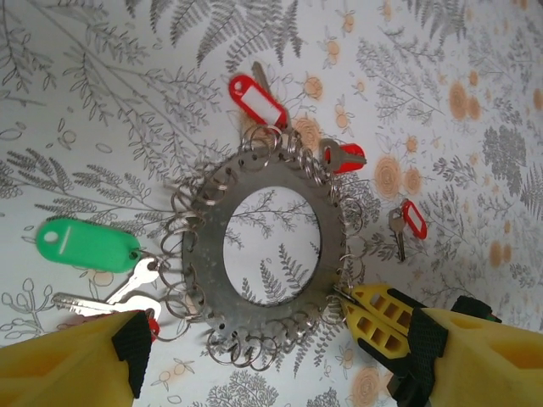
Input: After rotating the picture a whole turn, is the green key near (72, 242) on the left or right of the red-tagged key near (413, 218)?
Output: left
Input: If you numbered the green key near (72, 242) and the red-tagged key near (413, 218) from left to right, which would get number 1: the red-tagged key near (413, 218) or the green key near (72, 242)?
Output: the green key
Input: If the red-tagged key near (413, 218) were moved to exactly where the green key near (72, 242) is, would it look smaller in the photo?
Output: no
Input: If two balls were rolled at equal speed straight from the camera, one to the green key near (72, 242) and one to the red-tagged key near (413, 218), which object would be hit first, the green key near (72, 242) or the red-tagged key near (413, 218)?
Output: the green key
